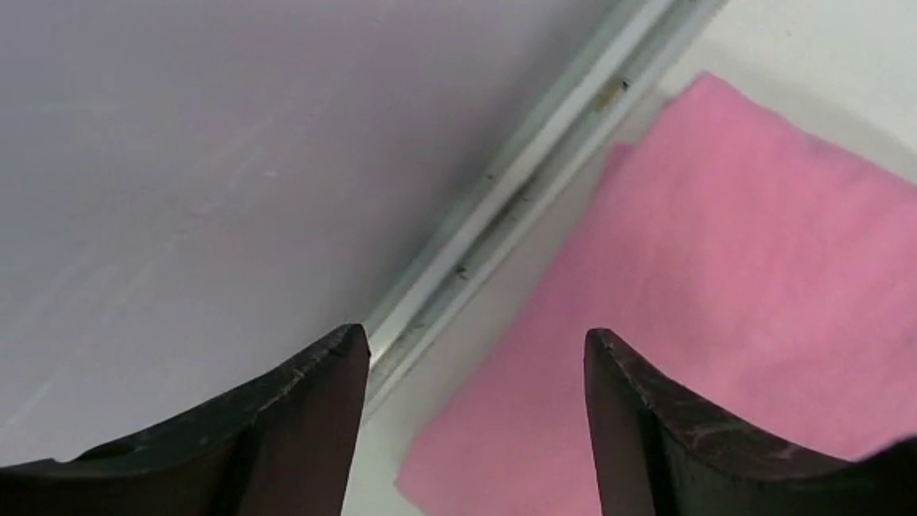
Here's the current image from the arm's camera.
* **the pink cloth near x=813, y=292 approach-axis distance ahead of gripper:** 0.058 m
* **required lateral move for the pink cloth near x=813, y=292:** right
